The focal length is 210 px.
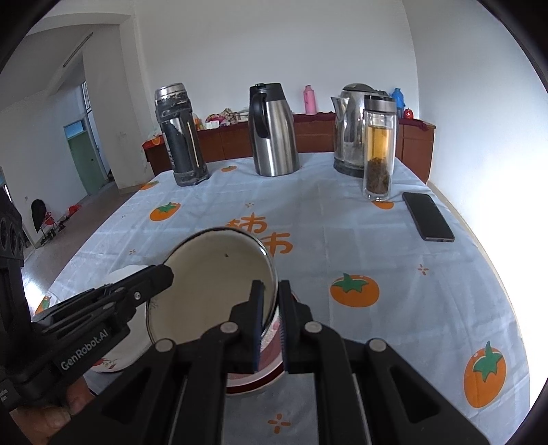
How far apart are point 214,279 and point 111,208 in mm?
3847

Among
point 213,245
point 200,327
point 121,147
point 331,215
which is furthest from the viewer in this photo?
point 121,147

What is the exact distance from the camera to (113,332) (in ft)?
0.238

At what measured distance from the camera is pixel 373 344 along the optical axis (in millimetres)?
66

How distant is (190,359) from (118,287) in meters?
0.086

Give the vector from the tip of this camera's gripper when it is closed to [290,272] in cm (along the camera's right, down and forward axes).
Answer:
(3.0, 1.6, 15.4)

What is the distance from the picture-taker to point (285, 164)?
1.810 ft

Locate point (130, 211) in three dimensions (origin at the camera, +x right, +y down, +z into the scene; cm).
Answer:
(-43.6, -7.2, 55.9)

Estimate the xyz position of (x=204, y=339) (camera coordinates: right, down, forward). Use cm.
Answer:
(-2.5, 4.0, 7.1)

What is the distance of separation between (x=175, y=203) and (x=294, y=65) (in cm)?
233.4

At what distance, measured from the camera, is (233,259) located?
0.163 meters

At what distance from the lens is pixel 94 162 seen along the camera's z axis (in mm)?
4124

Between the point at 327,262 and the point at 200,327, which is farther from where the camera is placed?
the point at 327,262

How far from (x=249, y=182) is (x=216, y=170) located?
0.207 metres

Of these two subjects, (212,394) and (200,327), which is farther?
(200,327)

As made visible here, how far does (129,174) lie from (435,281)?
4182mm

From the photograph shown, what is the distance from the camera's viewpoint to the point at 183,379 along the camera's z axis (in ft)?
0.206

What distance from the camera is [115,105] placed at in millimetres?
2310

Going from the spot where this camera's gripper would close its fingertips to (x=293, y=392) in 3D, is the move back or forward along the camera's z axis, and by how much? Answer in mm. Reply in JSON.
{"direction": "forward", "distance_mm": 28}

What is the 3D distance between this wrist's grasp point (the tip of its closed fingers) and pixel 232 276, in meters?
0.042

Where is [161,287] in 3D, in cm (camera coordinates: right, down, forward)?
(-7.9, 4.0, 13.8)

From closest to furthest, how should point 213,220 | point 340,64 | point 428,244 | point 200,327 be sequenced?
point 200,327 < point 428,244 < point 213,220 < point 340,64

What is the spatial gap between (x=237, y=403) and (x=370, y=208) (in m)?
0.387

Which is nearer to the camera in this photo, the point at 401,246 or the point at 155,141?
the point at 401,246

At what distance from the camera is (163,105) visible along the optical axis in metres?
0.467

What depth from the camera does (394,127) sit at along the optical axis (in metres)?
0.308

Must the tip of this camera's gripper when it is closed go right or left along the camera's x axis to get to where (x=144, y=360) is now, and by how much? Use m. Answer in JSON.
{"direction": "left", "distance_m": 0.045}
